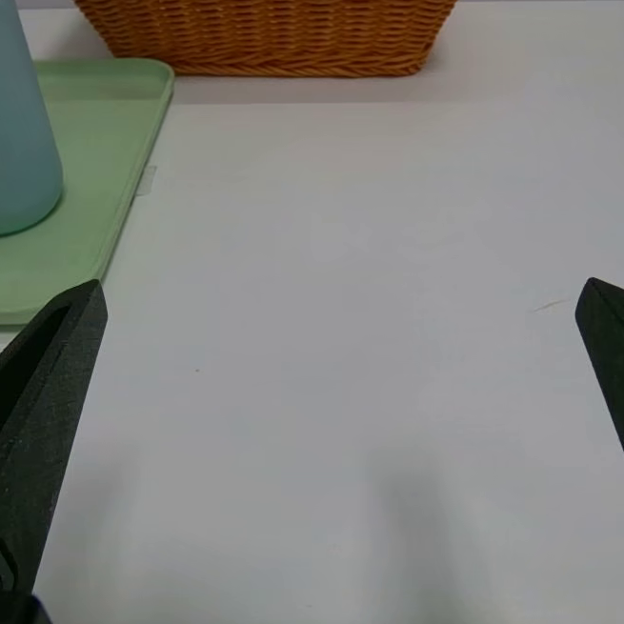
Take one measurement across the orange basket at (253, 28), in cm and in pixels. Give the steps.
Actual size ≈ 23.4 cm
Edge pixels: (94, 28), (440, 28)
Size in the image = 440 − 94 = 346 px
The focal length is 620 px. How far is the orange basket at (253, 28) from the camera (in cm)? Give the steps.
Distance from the camera = focal length × actual size ÷ size in the image = 620 × 23.4 ÷ 346 = 41.9 cm
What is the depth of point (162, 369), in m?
0.247
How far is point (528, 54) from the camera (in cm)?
46.3
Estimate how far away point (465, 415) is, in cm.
22.7
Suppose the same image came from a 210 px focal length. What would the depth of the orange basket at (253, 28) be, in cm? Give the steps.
Distance from the camera = focal length × actual size ÷ size in the image = 210 × 23.4 ÷ 346 = 14.2 cm
